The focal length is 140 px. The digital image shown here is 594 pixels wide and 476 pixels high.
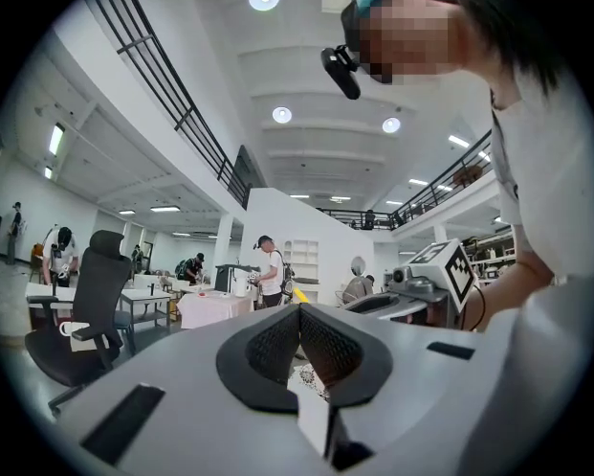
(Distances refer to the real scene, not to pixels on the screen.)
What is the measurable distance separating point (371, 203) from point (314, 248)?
575.5 centimetres

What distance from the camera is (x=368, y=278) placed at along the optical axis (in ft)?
8.073

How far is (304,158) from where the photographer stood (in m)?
5.299

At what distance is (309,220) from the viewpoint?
3852 mm

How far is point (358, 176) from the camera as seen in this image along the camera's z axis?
589.3cm

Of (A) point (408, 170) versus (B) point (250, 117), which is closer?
(B) point (250, 117)

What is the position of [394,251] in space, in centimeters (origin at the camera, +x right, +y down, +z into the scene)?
(454.3, 62.9, 594.1)

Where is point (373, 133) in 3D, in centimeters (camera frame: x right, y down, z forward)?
(257.9, -353.9, 389.7)

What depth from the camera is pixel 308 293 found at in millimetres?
3137

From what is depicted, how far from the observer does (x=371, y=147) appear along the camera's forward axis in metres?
4.448

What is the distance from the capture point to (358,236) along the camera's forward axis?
3.753 meters

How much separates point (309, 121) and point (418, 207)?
4.557 m

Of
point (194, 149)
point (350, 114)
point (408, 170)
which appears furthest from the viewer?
point (408, 170)

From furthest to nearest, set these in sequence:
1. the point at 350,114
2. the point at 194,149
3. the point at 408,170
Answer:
the point at 408,170, the point at 350,114, the point at 194,149

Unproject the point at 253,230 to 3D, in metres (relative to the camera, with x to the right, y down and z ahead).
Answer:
(-1.211, -0.211, 3.870)

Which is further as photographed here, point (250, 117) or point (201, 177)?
point (250, 117)

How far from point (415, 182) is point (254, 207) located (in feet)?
23.277

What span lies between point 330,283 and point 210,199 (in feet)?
10.703

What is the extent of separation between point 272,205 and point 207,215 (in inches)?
75.10

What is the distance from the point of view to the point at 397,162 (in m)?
4.725

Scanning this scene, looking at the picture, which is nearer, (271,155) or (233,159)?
(233,159)

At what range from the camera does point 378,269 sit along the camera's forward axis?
571.2 cm

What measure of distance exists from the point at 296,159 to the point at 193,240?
5.298 m
